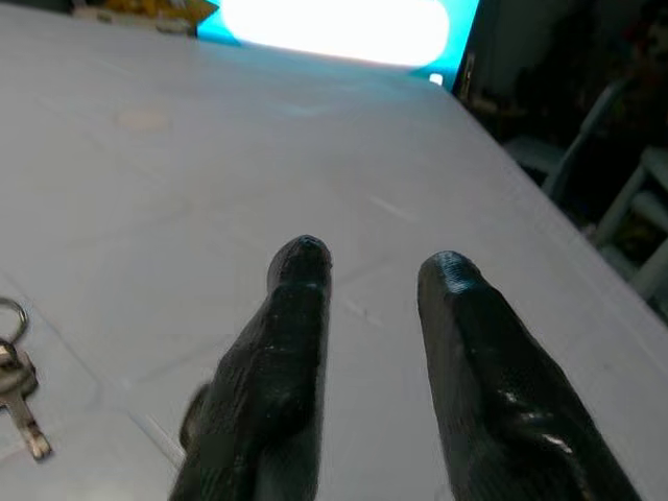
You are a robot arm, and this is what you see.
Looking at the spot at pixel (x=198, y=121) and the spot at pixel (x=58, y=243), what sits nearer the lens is the spot at pixel (x=58, y=243).
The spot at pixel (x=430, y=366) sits 0.089 m from the camera.
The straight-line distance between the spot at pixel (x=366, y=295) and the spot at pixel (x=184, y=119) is 0.297 m.
